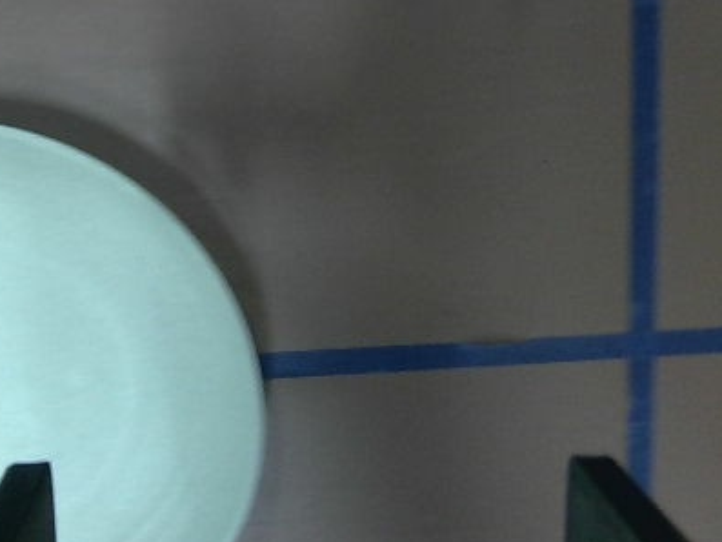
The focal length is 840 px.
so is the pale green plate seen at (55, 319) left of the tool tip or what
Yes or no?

yes

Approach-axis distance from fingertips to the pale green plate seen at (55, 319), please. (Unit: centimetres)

Roughly 13.8 cm.

